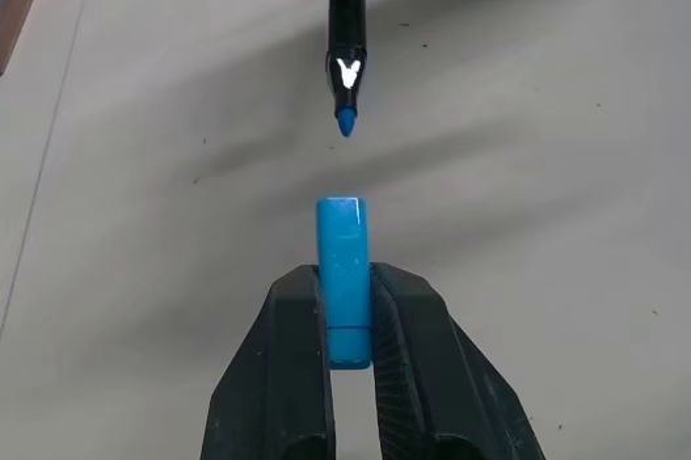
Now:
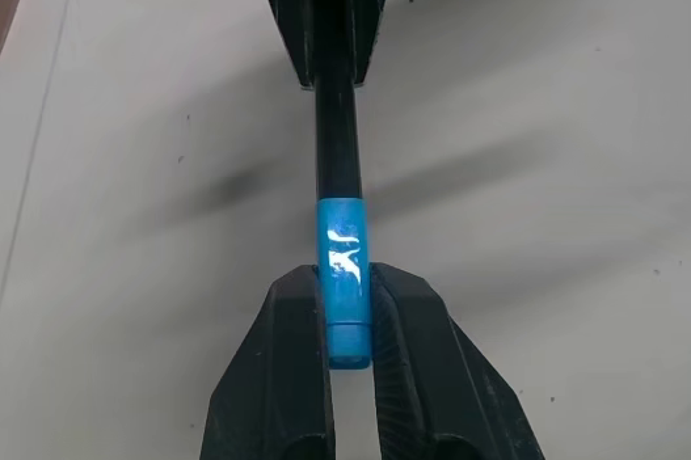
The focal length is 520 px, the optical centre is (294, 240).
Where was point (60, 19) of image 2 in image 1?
[70, 29]
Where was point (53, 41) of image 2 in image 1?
[62, 49]
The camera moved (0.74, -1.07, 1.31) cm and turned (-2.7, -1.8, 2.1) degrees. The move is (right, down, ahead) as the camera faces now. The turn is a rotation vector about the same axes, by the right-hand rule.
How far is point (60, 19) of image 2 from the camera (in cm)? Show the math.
Same point in image 1: (70, 29)
Lens distortion: small
Corrected for the turn = (70, 29) rotated by (2.7, 1.8, -2.1) degrees = (77, 11)
Parallax in x = 77 - 60 = 17 px
Pixels from centre = 77 - 294 = -217 px
Depth = (focal length * move right - pixels from centre * move ahead) / parallax = (520 * 0.74 - (-217) * 1.31) / 17 = (384.8 - (-284.27)) / 17 = 669.07 / 17 = 39.4 cm
